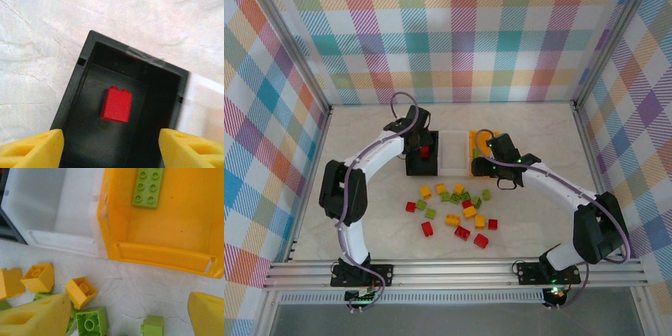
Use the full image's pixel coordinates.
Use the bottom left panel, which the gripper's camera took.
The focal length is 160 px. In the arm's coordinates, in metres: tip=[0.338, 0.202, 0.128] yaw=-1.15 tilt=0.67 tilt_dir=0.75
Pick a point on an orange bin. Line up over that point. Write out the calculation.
Orange bin: at (161, 255)
Spot straight below the gripper: (150, 283)
Error right in the picture: about 0.016 m
Error up in the picture: about 0.031 m
Picture right, in the arm's axes = (cos(yaw), sin(yaw)) = (cos(-1.15), sin(-1.15)) = (0.408, -0.913)
Picture up, in the arm's axes = (-sin(yaw), cos(yaw)) = (0.913, 0.408)
Move = error right * picture right + error up * picture up = 0.016 * (0.408, -0.913) + 0.031 * (0.913, 0.408) = (0.035, -0.002) m
New position = tip + move = (0.338, 0.202) + (0.035, -0.002) = (0.373, 0.200) m
Distance to move = sqrt(0.035^2 + (-0.002)^2) = 0.035 m
Lined up to begin with (within 0.02 m)? 0.035 >= 0.02, so no
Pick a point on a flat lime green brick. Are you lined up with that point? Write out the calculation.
Flat lime green brick: at (148, 183)
Spot straight below the gripper: (150, 283)
Error right in the picture: about 0.003 m
Error up in the picture: about 0.125 m
Picture right, in the arm's axes = (cos(yaw), sin(yaw)) = (cos(-1.15), sin(-1.15)) = (0.408, -0.913)
Picture up, in the arm's axes = (-sin(yaw), cos(yaw)) = (0.913, 0.408)
Move = error right * picture right + error up * picture up = 0.003 * (0.408, -0.913) + 0.125 * (0.913, 0.408) = (0.115, 0.048) m
New position = tip + move = (0.338, 0.202) + (0.115, 0.048) = (0.453, 0.250) m
Distance to move = sqrt(0.115^2 + 0.048^2) = 0.125 m
Lined up (within 0.02 m)? 0.125 >= 0.02, so no
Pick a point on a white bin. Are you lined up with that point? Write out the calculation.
White bin: at (47, 183)
Spot straight below the gripper: (150, 283)
Error right in the picture: about -0.136 m
Error up in the picture: about 0.135 m
Picture right, in the arm's axes = (cos(yaw), sin(yaw)) = (cos(-1.15), sin(-1.15)) = (0.408, -0.913)
Picture up, in the arm's axes = (-sin(yaw), cos(yaw)) = (0.913, 0.408)
Move = error right * picture right + error up * picture up = -0.136 * (0.408, -0.913) + 0.135 * (0.913, 0.408) = (0.068, 0.179) m
New position = tip + move = (0.338, 0.202) + (0.068, 0.179) = (0.406, 0.381) m
Distance to move = sqrt(0.068^2 + 0.179^2) = 0.191 m
Lined up (within 0.02 m)? 0.191 >= 0.02, so no
